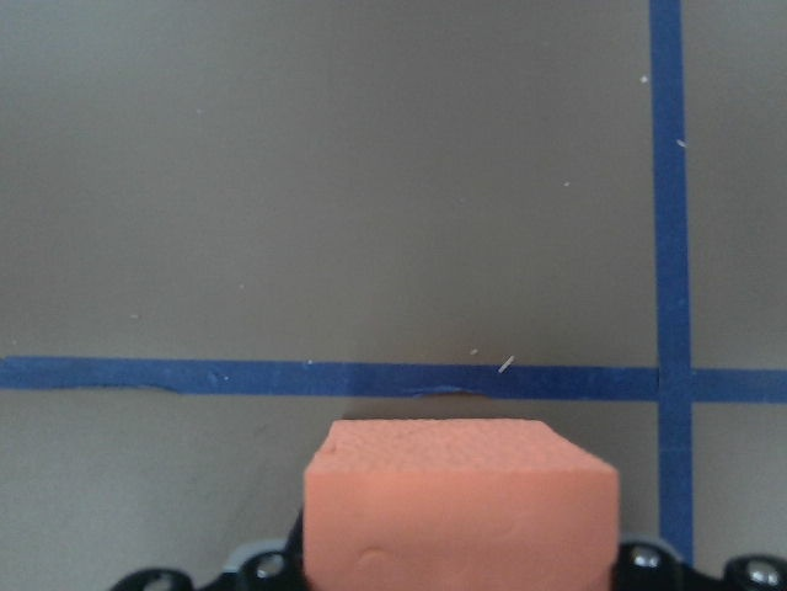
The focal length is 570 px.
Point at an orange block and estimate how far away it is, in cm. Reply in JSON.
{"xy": [462, 504], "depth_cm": 11.0}
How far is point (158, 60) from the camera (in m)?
0.170
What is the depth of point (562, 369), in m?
0.166
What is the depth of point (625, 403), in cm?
16.6
